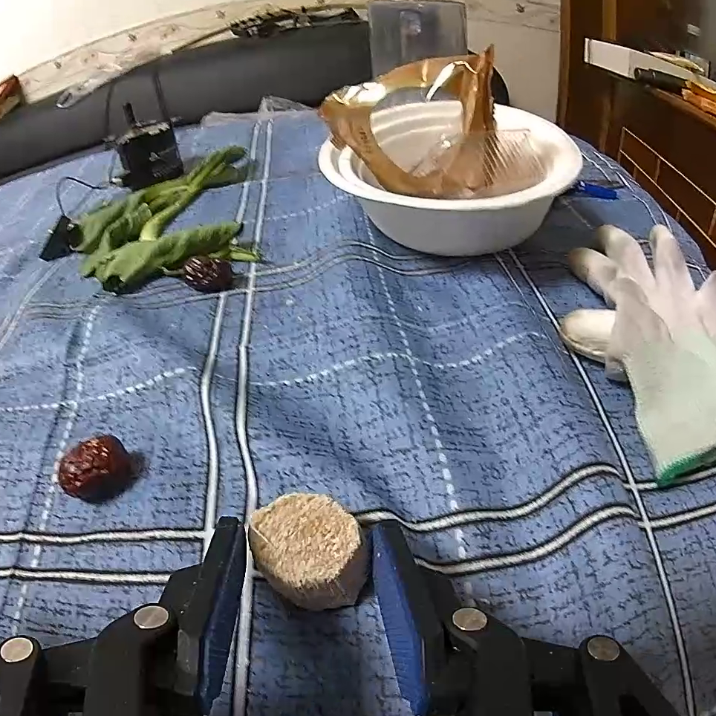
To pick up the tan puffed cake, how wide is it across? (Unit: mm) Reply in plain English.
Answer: The tan puffed cake is approximately 30 mm in width.
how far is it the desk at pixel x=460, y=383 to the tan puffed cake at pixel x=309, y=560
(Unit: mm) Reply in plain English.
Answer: The desk and the tan puffed cake sit about 98 mm from each other.
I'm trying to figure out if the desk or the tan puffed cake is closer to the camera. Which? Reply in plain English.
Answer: Comparing how far the desk and the tan puffed cake are from the camera, the nearer is the tan puffed cake.
